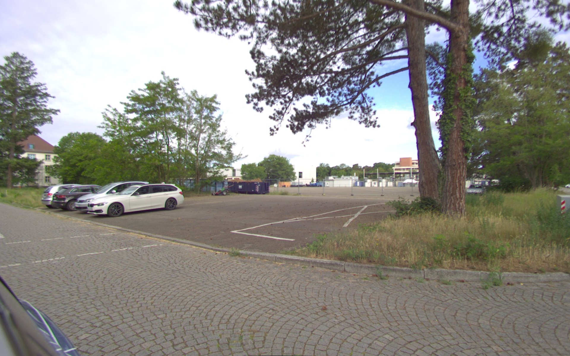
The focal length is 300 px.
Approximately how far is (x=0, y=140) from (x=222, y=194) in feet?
230

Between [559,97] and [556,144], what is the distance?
1376 centimetres

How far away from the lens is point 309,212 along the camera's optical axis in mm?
13742

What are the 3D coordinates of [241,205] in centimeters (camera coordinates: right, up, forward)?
(-243, -171, 1834)

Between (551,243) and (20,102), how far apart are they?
8676 cm

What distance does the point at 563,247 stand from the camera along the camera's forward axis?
607 centimetres

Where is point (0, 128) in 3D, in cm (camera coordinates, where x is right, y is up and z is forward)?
(-5720, 957, 6044)

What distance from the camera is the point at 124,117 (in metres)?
24.9

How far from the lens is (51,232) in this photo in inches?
381

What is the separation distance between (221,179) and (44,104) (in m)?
69.1

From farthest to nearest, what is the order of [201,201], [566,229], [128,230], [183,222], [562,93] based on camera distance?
[562,93]
[201,201]
[183,222]
[128,230]
[566,229]

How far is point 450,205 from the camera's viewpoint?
935 cm

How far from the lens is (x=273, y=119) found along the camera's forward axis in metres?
14.0

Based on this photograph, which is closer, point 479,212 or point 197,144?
point 479,212

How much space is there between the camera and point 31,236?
8746 millimetres

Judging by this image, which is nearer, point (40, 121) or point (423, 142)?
point (423, 142)

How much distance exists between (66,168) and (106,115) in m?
68.1

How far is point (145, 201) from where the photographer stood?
14.8 metres

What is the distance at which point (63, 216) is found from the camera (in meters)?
15.5

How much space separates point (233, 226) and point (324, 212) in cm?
513

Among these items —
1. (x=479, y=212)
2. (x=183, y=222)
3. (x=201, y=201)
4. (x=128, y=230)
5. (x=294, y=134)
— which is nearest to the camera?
(x=479, y=212)

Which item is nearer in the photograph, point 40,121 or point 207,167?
point 207,167

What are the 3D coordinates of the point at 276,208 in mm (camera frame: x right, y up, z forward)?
(-197, -1650, 16144)
